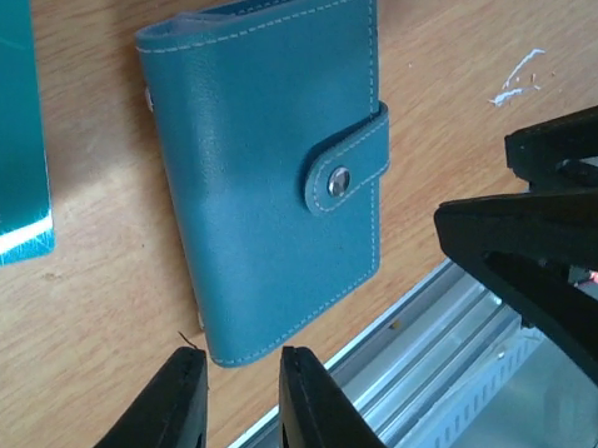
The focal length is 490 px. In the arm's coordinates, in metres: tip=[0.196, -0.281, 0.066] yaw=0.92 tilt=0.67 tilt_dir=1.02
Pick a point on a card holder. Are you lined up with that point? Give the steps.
Card holder: at (269, 165)
Spot straight below the gripper: (116, 256)
Offset right in the image ≈ 0.037 m
Offset up in the image ≈ 0.026 m
Image right, in the arm's axes = (cos(yaw), sin(yaw)) = (cos(0.92), sin(0.92)) = (0.606, 0.796)
Image up, in the arm's axes = (-sin(yaw), cos(yaw)) = (-0.796, 0.606)
Move = offset right · image right + offset up · image up = 0.037 · (0.606, 0.796) + 0.026 · (-0.796, 0.606) = (0.002, 0.045) m
Target = tip + move = (0.196, -0.281) + (0.002, 0.045) = (0.198, -0.236) m
Length of the move = √(0.002² + 0.045²) = 0.045 m
Lined up (within 0.02 m)? 0.045 ≥ 0.02, so no
